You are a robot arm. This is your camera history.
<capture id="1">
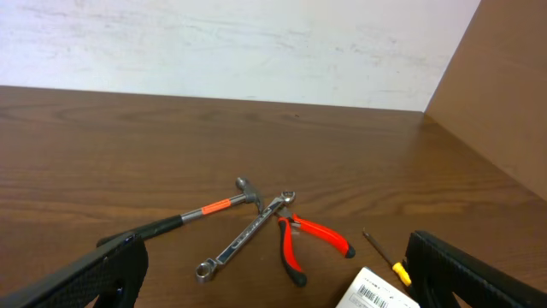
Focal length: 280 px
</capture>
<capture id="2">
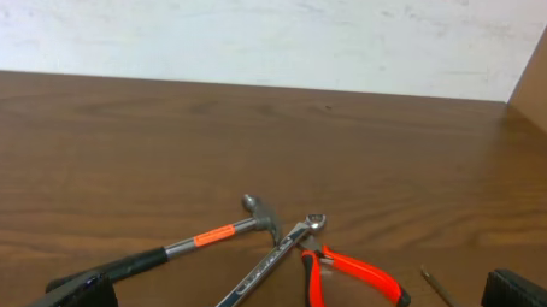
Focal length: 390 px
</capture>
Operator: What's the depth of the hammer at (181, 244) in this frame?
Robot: 31.5 cm, roughly.
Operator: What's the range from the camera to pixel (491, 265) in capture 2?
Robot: Maybe 34.3 cm.
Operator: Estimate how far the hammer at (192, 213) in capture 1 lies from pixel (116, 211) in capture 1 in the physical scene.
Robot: Around 8.6 cm.
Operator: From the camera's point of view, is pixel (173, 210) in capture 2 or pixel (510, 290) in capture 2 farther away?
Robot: Pixel (173, 210) in capture 2, I'd say.
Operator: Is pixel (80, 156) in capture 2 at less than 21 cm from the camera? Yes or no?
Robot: No
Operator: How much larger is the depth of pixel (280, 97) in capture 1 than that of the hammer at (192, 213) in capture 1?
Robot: 30.5 cm farther.
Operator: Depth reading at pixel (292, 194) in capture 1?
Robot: 36.4 cm or so.
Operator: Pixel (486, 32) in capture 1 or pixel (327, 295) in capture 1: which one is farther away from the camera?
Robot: It's pixel (486, 32) in capture 1.
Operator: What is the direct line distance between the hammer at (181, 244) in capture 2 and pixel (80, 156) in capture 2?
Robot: 17.7 cm or so.
